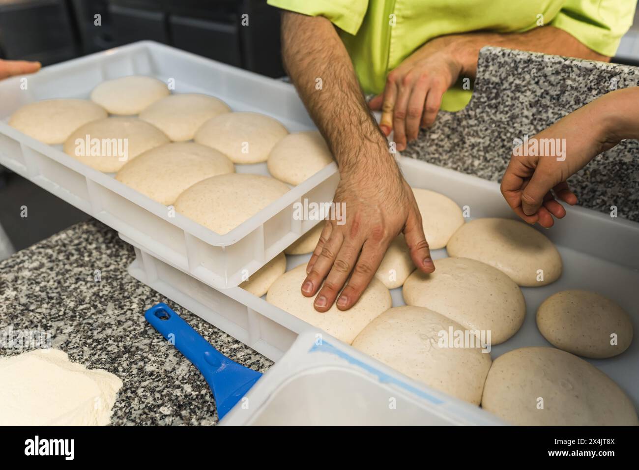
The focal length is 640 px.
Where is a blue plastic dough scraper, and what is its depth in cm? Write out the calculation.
Position in the image: (204, 358)
Edge pixels: (152, 307), (243, 396)
Apparent size = √((243 - 152)² + (396 - 307)²) = 127 px
Real size ≈ 15.2 cm
Distance from the camera = focal length · real size / apparent size = 640 · 15.2 / 127 = 76.6 cm
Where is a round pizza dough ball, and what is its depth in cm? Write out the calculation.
Position in the image: (424, 352)
Edge pixels: (369, 323), (483, 381)
Apparent size = √((483 - 369)² + (381 - 323)²) = 128 px
Real size ≈ 15.4 cm
Distance from the camera = focal length · real size / apparent size = 640 · 15.4 / 128 = 77.0 cm
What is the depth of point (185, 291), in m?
0.874
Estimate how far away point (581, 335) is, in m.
0.821
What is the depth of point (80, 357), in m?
0.782
